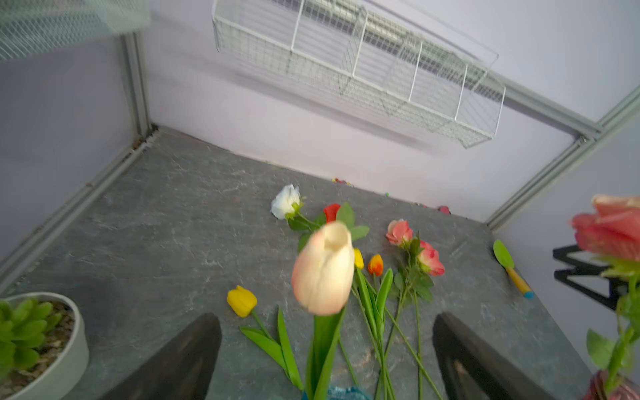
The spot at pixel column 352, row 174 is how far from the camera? 72.8 cm
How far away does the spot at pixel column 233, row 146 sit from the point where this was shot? 64.4 cm
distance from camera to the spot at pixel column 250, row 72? 53.6 cm
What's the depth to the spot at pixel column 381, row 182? 75.4 cm
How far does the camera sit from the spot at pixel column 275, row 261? 44.3 cm
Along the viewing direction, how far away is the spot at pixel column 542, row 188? 75.1 cm
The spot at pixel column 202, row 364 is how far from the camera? 8.4 cm
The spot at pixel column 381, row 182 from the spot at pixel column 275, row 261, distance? 45.6 cm
